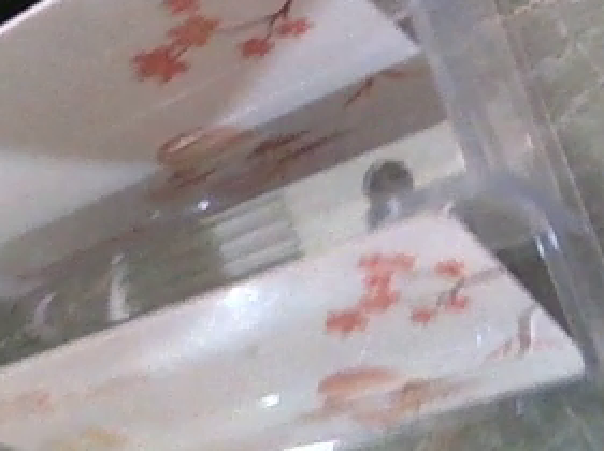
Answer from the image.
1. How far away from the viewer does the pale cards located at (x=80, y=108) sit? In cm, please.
The pale cards located at (x=80, y=108) sits about 9 cm away.
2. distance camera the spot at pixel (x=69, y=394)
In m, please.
It's roughly 0.12 m from the lens.
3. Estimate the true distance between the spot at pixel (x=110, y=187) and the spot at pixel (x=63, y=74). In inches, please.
I'd say 1 in.
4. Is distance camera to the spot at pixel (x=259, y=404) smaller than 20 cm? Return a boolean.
true
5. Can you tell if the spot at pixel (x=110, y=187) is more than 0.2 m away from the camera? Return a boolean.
false
